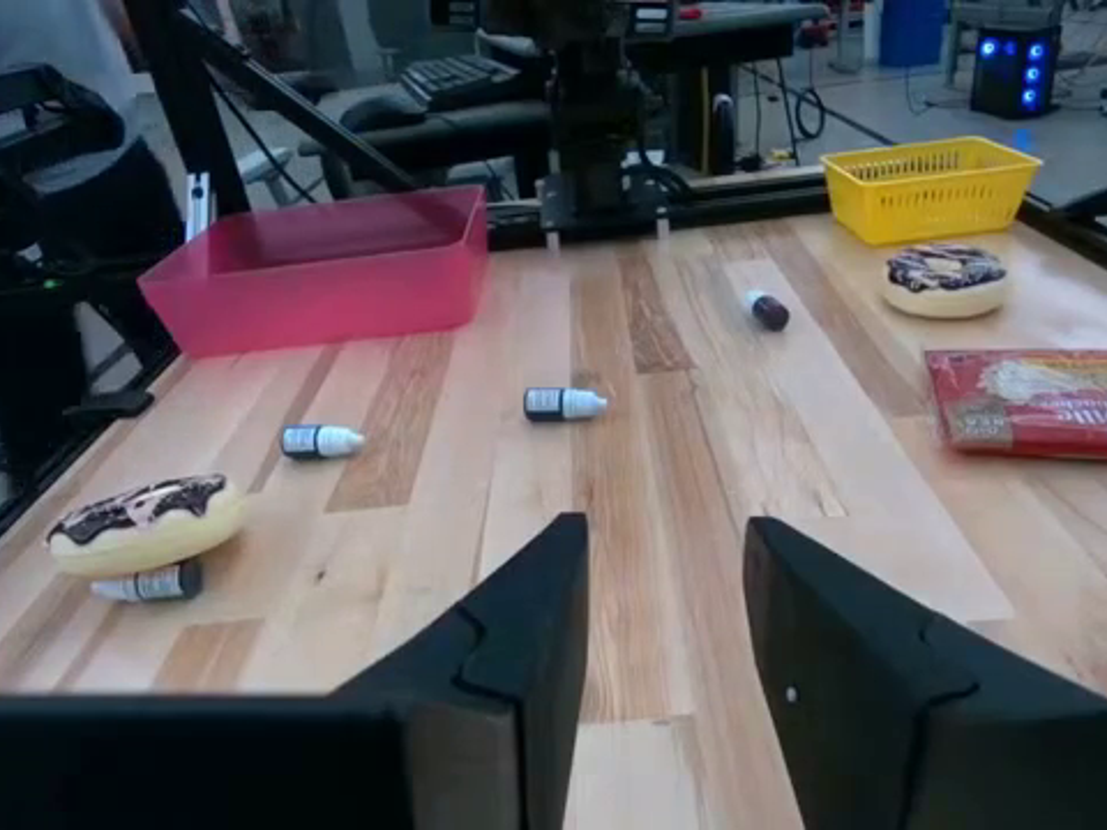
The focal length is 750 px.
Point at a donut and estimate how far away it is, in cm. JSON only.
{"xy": [153, 526], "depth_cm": 32.8}
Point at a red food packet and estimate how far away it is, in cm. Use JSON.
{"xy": [1071, 404], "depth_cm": 38.5}
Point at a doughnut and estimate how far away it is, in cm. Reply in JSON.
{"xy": [949, 277], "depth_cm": 50.9}
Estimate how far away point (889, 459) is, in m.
0.39
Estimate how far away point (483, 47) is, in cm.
138.4
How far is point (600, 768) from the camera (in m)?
0.26
